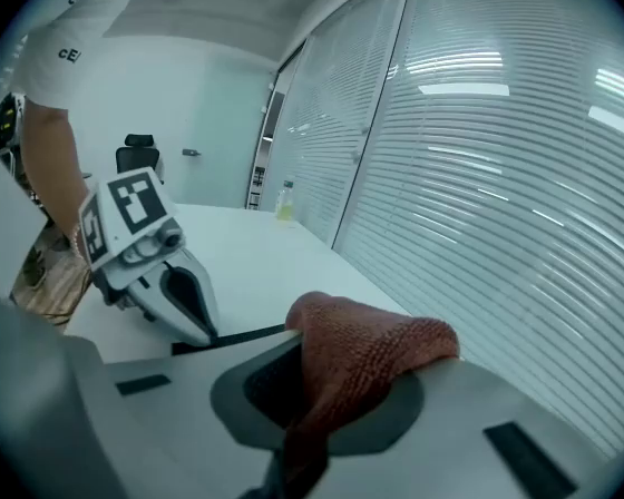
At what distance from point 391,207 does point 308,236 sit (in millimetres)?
330

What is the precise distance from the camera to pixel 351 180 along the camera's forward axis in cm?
52.1

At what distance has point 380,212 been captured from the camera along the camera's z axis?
1.515 ft

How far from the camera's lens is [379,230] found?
0.47 m

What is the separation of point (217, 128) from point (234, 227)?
1964mm

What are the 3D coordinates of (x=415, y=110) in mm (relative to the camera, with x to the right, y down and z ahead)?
(279, -388, 338)

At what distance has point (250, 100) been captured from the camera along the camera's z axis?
1625mm

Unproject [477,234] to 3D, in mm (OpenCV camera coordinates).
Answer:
(325, -30, 245)

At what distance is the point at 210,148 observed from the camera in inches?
67.59

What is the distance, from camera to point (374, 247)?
0.48 meters

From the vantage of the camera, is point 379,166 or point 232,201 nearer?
point 379,166

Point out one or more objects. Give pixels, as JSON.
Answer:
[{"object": "rust-red cloth", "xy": [367, 345]}]

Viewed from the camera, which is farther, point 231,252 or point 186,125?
point 186,125

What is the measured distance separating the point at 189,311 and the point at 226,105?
2441mm

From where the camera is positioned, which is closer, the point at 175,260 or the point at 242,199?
the point at 175,260

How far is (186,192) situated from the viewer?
181.4 centimetres

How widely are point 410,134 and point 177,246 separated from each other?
0.56 meters

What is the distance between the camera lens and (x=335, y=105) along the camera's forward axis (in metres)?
0.62
